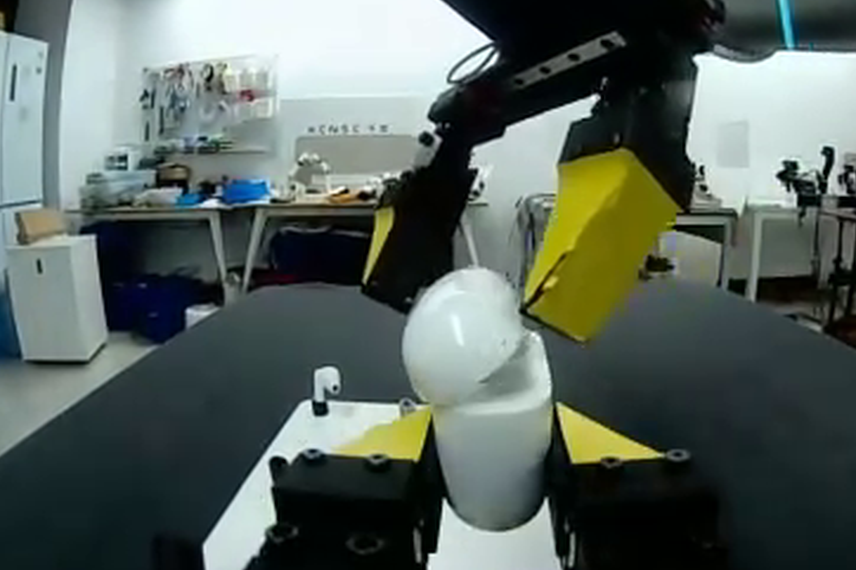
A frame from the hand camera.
Could you tell me the width of the white earbud case? Measure in cm. Tell me briefly.
Answer:
roughly 2.7 cm
how far away is the white earbud case from the camera in this shot
Measure in cm. Tell me briefly.
Answer:
Its depth is about 9.5 cm.
